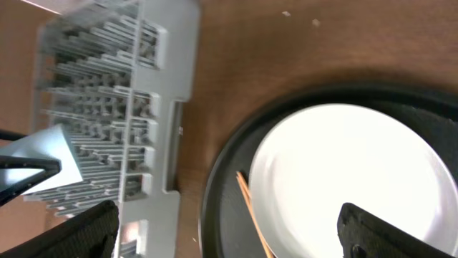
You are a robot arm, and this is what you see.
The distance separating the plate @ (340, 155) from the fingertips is 7.4 in.
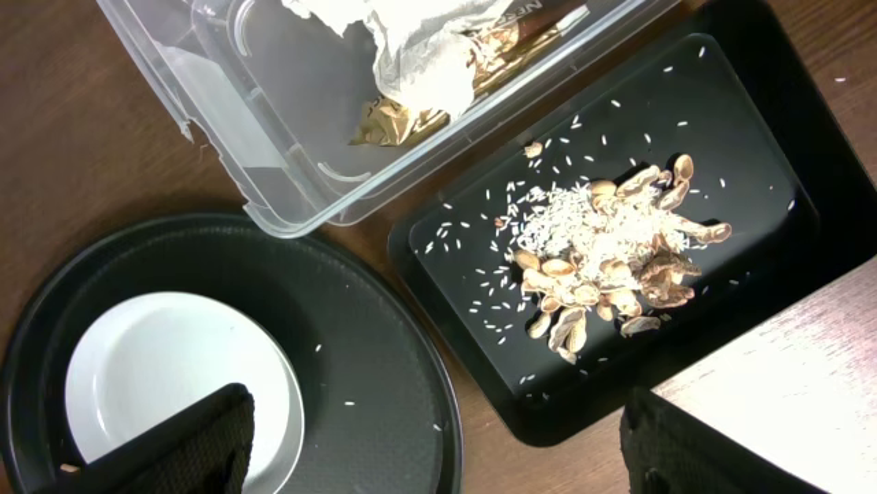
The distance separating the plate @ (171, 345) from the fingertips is 12.7 in.
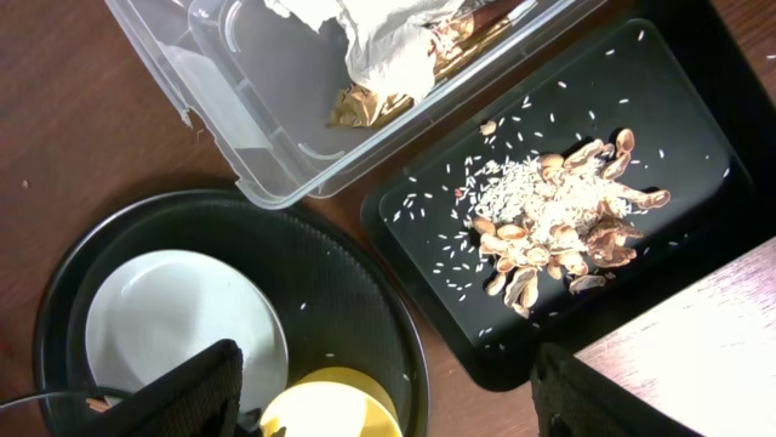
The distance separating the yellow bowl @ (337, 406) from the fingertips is 11.5 in.
